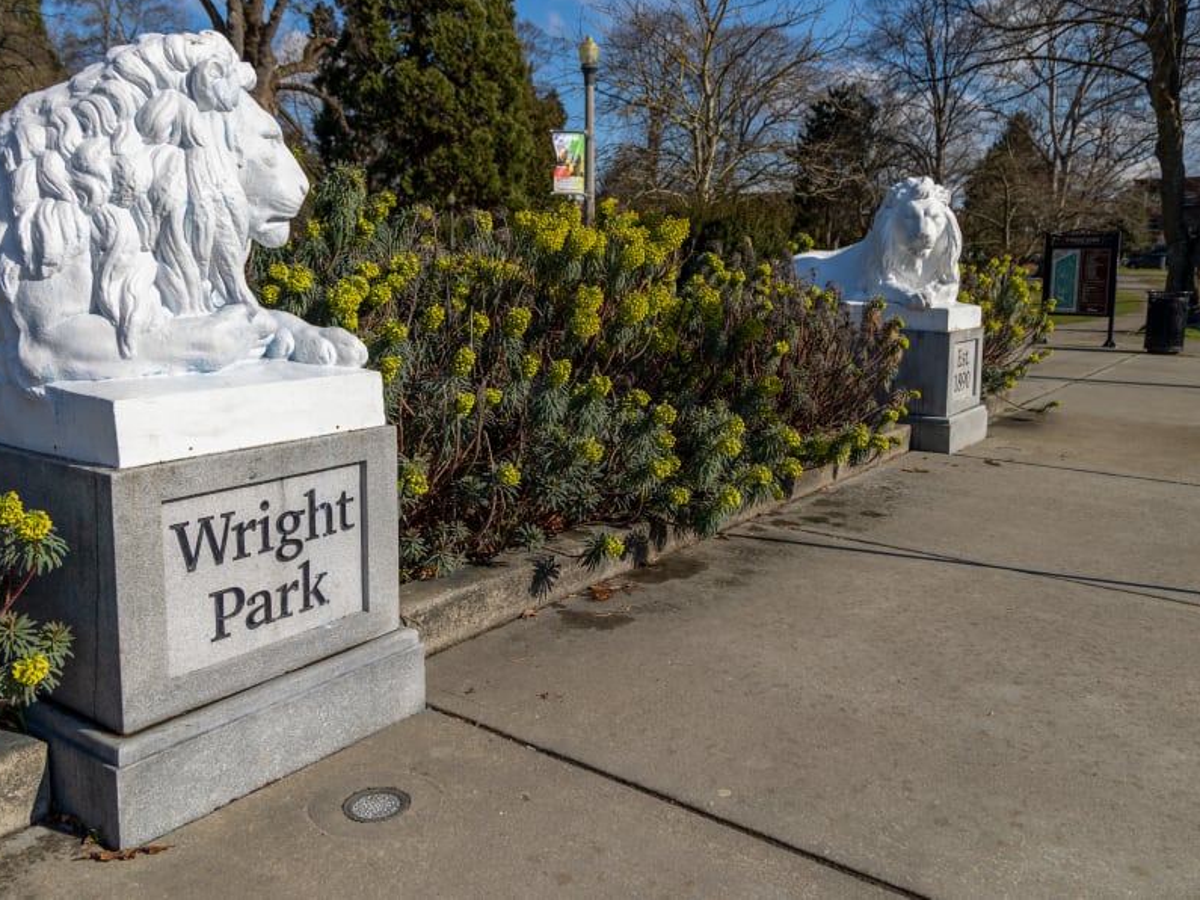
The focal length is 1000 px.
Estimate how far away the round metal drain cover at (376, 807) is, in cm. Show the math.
Edges: (341, 807), (410, 803)
Real size: about 19.1 cm
Size in the image = sqrt((410 - 341)^2 + (807 - 803)^2) = 69 px
Distance from the camera = focal length * real size / size in the image = 1000 * 19.1 / 69 = 276.8 cm
